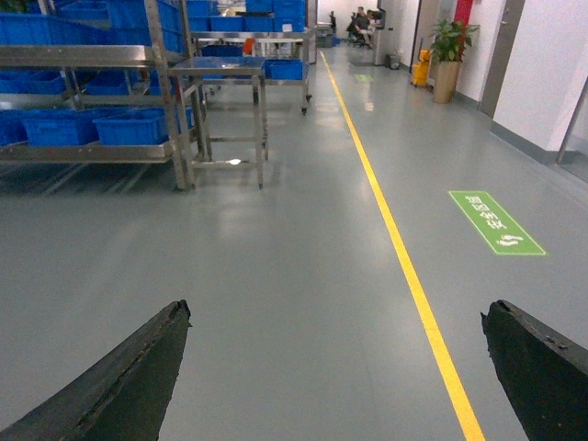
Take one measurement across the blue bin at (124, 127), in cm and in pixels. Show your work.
Real span: about 39.4 cm
Endpoints: (98, 128), (166, 126)
Span in pixels = sqrt((166 - 98)^2 + (128 - 126)^2) = 68 px
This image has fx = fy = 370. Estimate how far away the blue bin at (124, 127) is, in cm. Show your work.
Depth = focal length * real span / span in pixels = 370 * 39.4 / 68 = 214.4 cm
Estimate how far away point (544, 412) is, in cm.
8.0
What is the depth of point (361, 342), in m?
1.383
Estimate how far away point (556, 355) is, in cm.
7.8
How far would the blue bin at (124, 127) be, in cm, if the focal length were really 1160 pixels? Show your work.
Depth = focal length * real span / span in pixels = 1160 * 39.4 / 68 = 672.1 cm
